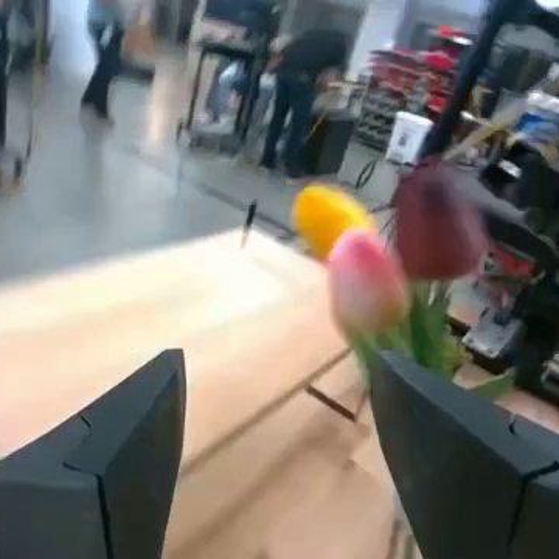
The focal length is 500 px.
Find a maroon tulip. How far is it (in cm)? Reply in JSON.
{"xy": [441, 241], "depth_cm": 18.6}
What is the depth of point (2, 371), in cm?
28.9
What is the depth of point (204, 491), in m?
0.442
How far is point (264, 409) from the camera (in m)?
0.332
